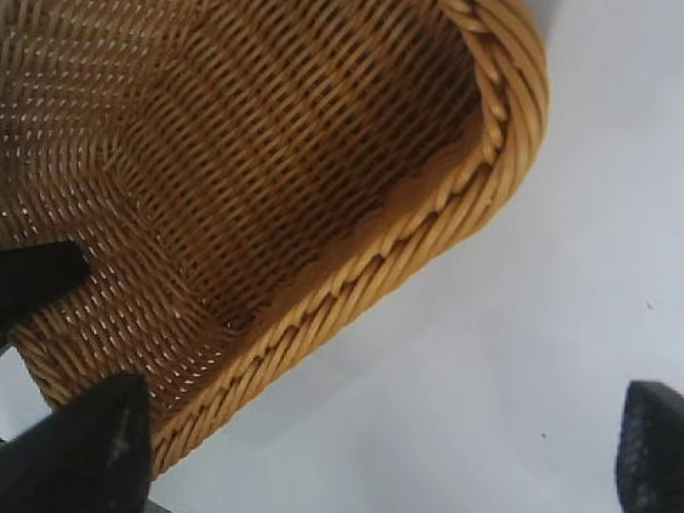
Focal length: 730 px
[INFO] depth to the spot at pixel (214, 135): 13 inches
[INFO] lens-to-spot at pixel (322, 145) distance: 12 inches
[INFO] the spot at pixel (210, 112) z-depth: 13 inches
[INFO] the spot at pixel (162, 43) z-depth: 13 inches
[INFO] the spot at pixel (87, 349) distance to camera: 13 inches
